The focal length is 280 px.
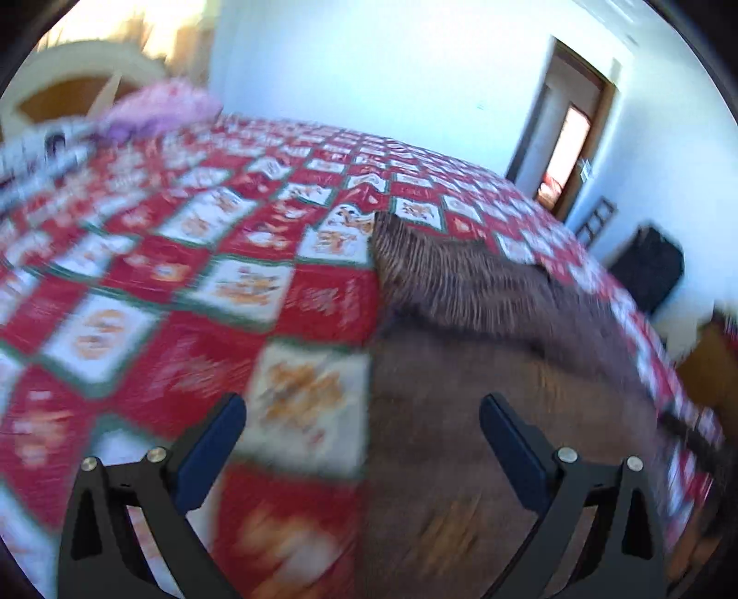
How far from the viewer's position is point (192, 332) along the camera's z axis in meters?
0.164

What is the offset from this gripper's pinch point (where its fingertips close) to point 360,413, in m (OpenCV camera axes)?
(0.000, 0.023, 0.022)

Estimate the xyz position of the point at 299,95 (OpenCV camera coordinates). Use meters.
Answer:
(-0.443, -1.574, 1.563)

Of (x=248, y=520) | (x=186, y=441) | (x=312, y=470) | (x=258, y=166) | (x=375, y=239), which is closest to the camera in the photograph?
(x=186, y=441)

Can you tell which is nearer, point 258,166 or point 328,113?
point 258,166

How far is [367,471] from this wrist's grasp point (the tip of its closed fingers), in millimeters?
48

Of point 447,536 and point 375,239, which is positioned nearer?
point 447,536

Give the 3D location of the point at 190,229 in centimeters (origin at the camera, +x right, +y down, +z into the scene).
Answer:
(-18.0, -8.7, 24.9)

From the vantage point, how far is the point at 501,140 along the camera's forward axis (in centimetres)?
174.6

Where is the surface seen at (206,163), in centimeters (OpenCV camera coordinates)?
(-28.7, -27.6, 41.5)

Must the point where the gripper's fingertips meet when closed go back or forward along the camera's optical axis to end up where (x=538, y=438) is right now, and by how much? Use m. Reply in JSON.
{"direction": "back", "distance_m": 0.061}

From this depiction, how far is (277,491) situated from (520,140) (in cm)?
258.3

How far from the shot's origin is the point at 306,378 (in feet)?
0.532

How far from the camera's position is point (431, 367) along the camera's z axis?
0.184 meters

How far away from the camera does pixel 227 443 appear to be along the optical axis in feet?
0.277

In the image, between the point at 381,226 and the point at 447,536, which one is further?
the point at 381,226

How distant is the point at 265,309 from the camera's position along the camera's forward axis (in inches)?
7.78

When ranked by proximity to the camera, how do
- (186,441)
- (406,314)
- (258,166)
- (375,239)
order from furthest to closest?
(258,166) > (375,239) > (406,314) > (186,441)

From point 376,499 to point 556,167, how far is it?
4.431 m

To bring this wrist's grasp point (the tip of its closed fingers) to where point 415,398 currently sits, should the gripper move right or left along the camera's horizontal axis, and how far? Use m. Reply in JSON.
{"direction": "right", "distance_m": 0.034}

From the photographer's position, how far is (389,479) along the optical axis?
126 mm

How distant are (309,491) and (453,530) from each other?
79 millimetres

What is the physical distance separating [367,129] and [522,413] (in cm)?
212.5

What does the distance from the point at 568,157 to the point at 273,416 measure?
4.246m

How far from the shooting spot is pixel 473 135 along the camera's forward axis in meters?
1.743

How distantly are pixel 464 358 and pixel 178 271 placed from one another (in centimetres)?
24.1

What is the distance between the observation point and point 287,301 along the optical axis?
0.210 metres
